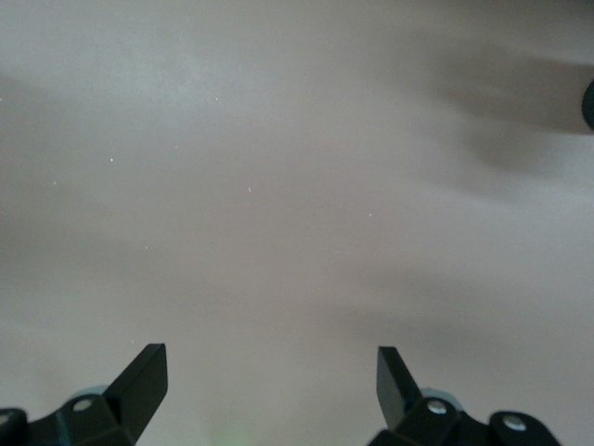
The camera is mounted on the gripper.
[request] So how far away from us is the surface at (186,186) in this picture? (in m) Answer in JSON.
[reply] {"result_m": 0.563}
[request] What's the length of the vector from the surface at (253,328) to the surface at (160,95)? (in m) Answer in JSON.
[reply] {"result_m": 0.398}
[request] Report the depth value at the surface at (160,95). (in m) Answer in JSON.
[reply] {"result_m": 0.540}
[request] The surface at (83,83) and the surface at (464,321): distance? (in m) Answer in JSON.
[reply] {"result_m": 0.706}
